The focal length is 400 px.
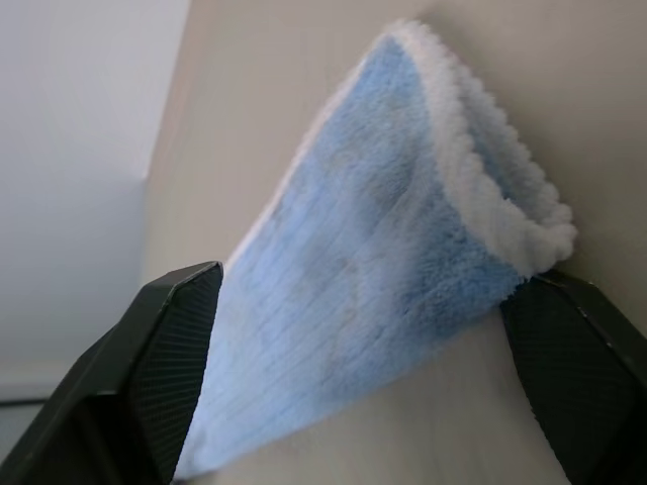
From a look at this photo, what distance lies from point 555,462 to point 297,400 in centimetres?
9.2

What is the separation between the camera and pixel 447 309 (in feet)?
0.28

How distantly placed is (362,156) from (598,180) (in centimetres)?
5.9

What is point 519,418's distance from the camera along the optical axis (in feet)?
0.27

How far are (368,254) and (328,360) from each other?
0.04m

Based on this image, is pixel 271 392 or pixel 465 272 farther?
pixel 271 392

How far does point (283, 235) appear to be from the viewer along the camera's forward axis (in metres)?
0.15

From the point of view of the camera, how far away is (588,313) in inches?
2.55

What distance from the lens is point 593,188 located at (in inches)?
2.92

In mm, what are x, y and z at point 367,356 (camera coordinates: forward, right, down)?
(111, 14, 32)

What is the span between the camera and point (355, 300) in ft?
0.38

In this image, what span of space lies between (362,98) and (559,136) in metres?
0.06

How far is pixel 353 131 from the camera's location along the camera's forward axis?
0.405 feet

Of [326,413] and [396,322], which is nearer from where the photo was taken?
[396,322]

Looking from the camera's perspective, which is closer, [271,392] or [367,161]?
[367,161]

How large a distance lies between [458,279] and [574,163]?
0.03m

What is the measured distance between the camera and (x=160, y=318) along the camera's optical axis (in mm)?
66

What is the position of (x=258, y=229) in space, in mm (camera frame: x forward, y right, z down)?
(169, -25, -5)

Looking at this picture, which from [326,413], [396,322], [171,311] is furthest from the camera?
[326,413]

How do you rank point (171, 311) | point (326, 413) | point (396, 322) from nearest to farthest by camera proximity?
point (171, 311)
point (396, 322)
point (326, 413)

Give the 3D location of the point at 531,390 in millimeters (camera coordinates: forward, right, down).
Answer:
(74, 40, 28)

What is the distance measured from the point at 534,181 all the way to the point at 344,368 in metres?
0.07

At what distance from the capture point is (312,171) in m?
0.14
